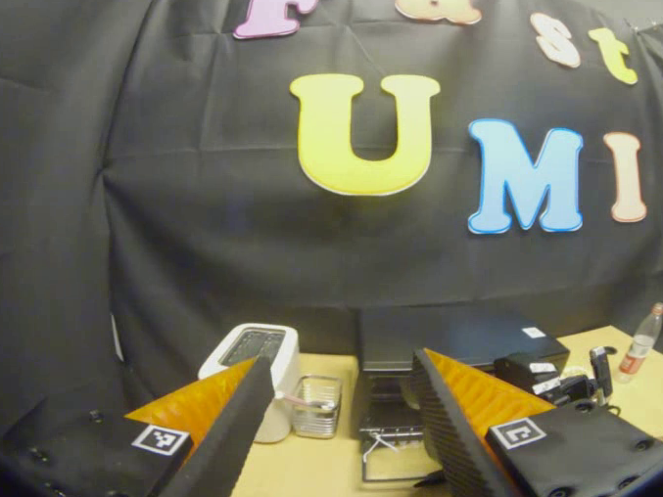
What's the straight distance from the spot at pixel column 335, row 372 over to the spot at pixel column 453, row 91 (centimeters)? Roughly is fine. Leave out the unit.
82
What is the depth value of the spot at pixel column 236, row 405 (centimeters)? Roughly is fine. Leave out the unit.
10
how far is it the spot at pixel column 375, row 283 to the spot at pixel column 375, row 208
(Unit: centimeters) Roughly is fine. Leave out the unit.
20
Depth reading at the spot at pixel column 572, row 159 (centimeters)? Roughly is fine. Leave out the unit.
63
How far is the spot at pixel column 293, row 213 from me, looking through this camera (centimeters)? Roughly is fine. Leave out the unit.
69
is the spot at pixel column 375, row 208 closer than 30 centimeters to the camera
no
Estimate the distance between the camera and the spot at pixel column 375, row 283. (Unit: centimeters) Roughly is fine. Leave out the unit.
72
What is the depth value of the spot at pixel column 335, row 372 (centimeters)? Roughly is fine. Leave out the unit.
70
